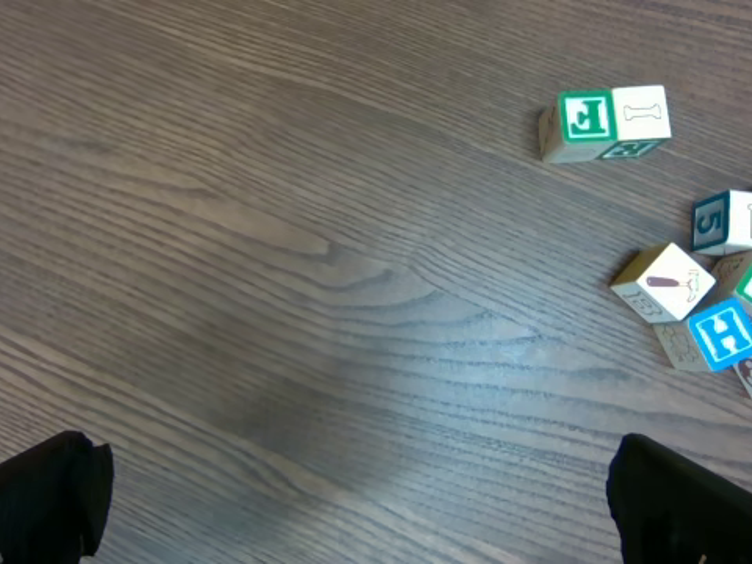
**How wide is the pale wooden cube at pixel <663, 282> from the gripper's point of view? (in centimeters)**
About 3.7 cm, judging by the image.

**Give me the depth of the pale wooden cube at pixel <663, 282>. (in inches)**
Roughly 10.4 in.

